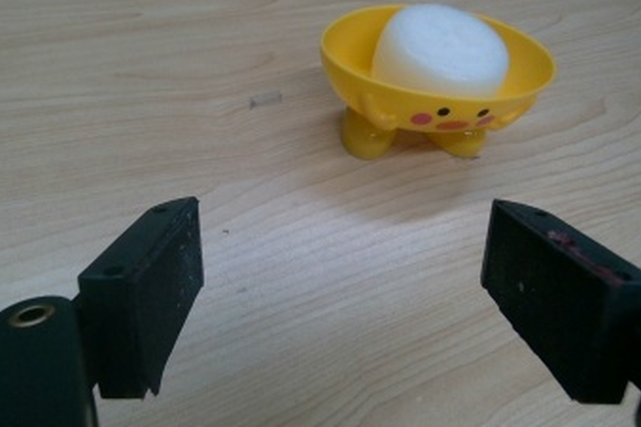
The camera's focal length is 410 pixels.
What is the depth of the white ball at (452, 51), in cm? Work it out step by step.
Actual size ~ 6.3 cm
Opposite edges: (380, 37), (508, 62)
Size in the image = sqrt((508 - 380)**2 + (62 - 37)**2) = 130 px
Distance = focal length * actual size / size in the image = 410 * 6.3 / 130 = 19.9 cm
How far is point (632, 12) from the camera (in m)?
0.39
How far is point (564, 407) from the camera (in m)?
0.17
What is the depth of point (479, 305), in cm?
19.5
